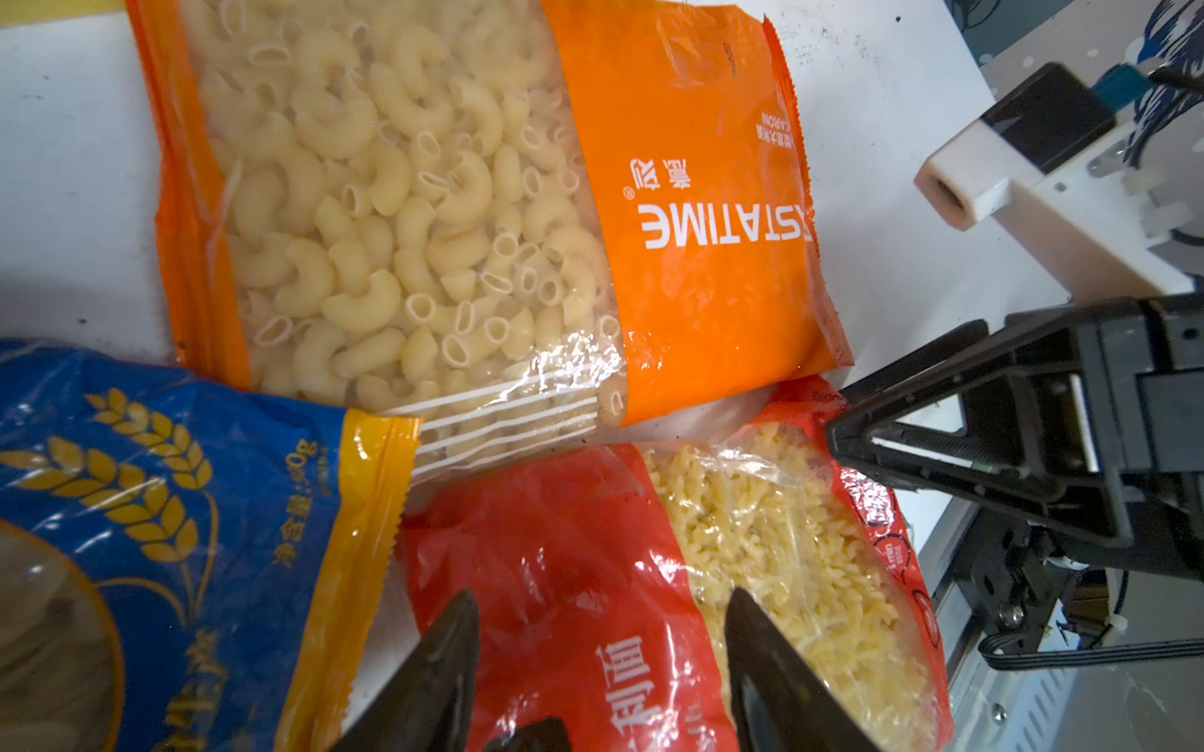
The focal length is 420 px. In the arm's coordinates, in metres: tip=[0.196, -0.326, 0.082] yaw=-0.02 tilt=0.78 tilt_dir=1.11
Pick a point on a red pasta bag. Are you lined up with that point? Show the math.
Red pasta bag: pixel (604, 546)
Going straight down, the gripper lands at: (566, 589)
Offset right in the image ≈ 0.011 m
Offset up in the image ≈ 0.009 m
Image right, in the arm's axes = (cos(yaw), sin(yaw)) = (cos(-0.02), sin(-0.02)) = (1.000, -0.020)
Image up, in the arm's axes = (-sin(yaw), cos(yaw)) = (0.020, 1.000)
Move = offset right · image right + offset up · image up = 0.011 · (1.000, -0.020) + 0.009 · (0.020, 1.000) = (0.011, 0.009) m
New position = tip + move = (0.196, -0.326) + (0.011, 0.009) = (0.207, -0.317) m
Length of the move = √(0.011² + 0.009²) = 0.014 m
Lined up (within 0.02 m)? 0.014 < 0.02, so yes
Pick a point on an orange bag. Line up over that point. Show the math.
Orange bag: pixel (403, 296)
Going straight down, the gripper lands at: (566, 589)
Offset right in the image ≈ -0.047 m
Offset up in the image ≈ 0.076 m
Image right, in the arm's axes = (cos(yaw), sin(yaw)) = (cos(-0.02), sin(-0.02)) = (1.000, -0.020)
Image up, in the arm's axes = (-sin(yaw), cos(yaw)) = (0.020, 1.000)
Move = offset right · image right + offset up · image up = -0.047 · (1.000, -0.020) + 0.076 · (0.020, 1.000) = (-0.045, 0.077) m
New position = tip + move = (0.196, -0.326) + (-0.045, 0.077) = (0.151, -0.249) m
Length of the move = √((-0.045)² + 0.077²) = 0.089 m
Already lined up (within 0.02 m)? 0.089 ≥ 0.02, so no
